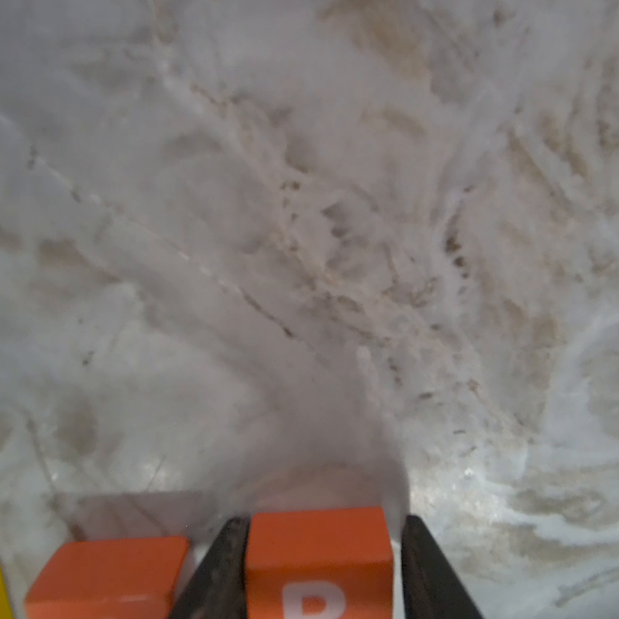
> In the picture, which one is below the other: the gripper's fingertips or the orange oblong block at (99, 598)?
The orange oblong block at (99, 598)
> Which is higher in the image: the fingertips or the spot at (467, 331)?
The spot at (467, 331)
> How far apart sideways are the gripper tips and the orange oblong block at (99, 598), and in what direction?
Left 45 mm
